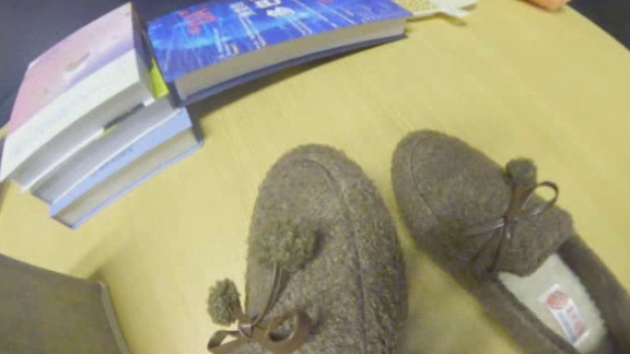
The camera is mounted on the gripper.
Q1. When you look at this picture and think about how far things are from the camera, which would you say is nearer, the spot at pixel (341, 311) or the pale yellow wooden table at pixel (556, 103)?
A1. The spot at pixel (341, 311) and the pale yellow wooden table at pixel (556, 103) differ in depth, and the closer of them is the spot at pixel (341, 311).

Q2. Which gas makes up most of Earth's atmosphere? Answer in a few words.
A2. Nitrogen gas

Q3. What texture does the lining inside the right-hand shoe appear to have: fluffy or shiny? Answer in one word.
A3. Fluffy

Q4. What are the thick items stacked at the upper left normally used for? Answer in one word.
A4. Reading

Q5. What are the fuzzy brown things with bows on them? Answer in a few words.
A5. A pair of slippers

